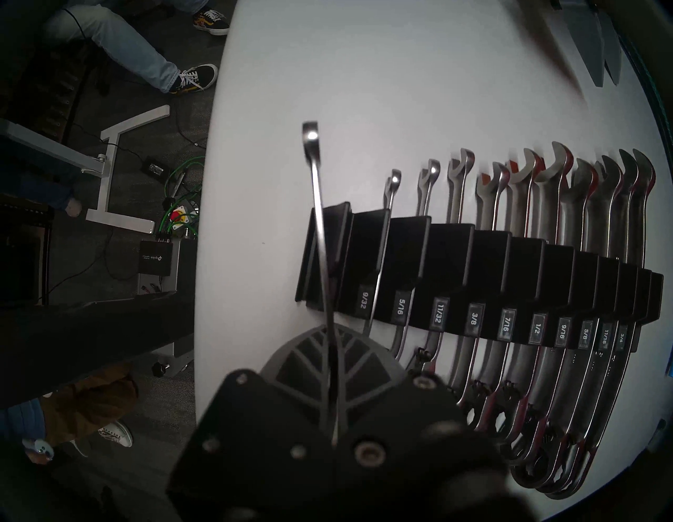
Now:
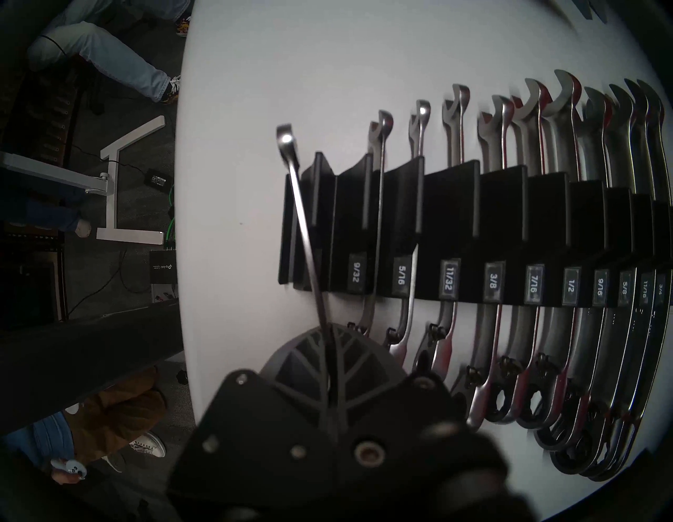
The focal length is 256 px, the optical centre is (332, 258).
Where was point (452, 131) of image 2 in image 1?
[454, 188]
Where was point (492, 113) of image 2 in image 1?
[491, 176]
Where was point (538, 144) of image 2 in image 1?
[525, 206]
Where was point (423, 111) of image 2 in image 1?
[433, 170]
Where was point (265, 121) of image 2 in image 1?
[294, 155]
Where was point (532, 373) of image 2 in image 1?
[499, 397]
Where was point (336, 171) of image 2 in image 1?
[353, 211]
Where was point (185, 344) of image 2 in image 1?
[198, 346]
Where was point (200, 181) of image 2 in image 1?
[229, 200]
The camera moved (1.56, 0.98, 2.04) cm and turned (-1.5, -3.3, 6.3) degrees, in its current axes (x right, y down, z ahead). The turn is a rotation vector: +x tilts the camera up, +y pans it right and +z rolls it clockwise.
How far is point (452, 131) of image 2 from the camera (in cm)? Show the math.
Same point in image 1: (454, 188)
Lens distortion: too large to triangulate
Depth ≈ 11.9 cm
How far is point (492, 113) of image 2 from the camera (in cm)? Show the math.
Same point in image 1: (491, 176)
Lens distortion: too large to triangulate
Depth ≈ 12.1 cm
